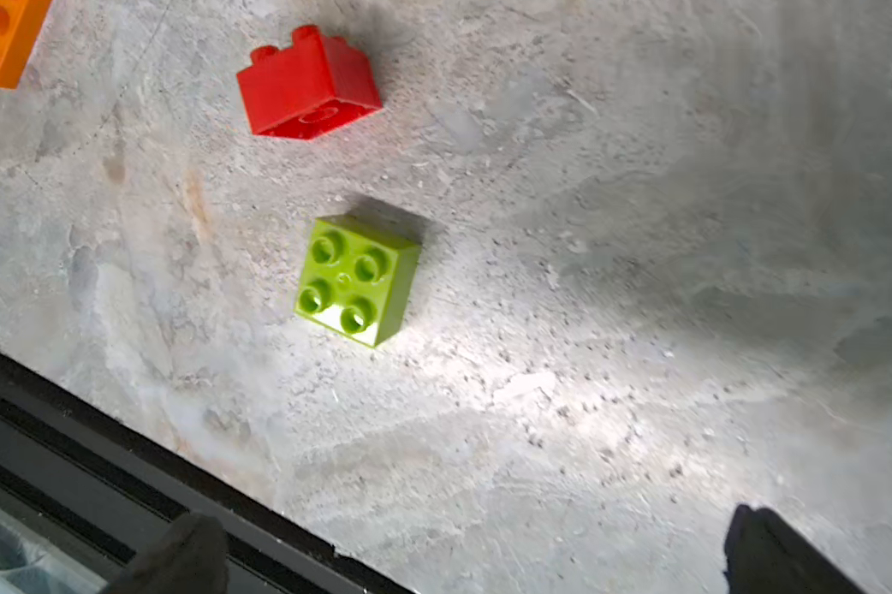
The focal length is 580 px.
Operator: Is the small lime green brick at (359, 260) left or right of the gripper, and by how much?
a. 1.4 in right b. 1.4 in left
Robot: b.
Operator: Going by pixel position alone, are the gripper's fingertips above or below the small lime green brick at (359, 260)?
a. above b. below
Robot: b.
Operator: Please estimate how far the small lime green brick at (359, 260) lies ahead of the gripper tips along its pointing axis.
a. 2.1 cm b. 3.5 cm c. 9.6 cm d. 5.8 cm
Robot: c.
